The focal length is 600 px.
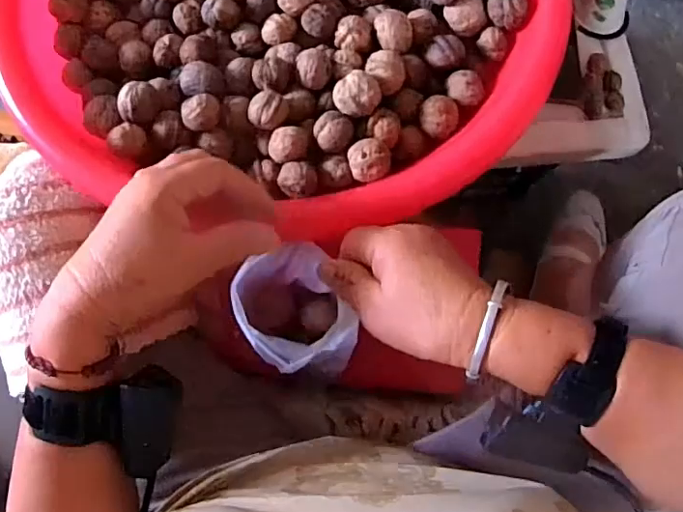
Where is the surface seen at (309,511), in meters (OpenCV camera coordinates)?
(-0.012, 0.143, 0.311)

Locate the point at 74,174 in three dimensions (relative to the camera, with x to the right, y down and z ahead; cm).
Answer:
(-20.3, -5.9, 42.0)

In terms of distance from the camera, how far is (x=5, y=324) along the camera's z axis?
404 mm

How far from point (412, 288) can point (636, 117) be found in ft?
1.421

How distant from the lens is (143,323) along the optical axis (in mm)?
438

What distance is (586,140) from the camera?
621mm

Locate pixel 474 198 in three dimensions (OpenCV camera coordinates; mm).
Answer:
(209, -84, 915)

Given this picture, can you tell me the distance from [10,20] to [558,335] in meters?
0.496

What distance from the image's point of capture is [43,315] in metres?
0.312

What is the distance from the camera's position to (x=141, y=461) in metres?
0.345

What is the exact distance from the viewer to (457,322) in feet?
1.097

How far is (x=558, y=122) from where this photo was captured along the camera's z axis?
62.1cm

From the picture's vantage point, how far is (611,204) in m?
0.952

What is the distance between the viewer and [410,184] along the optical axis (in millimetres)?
406

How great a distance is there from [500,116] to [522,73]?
0.045 m
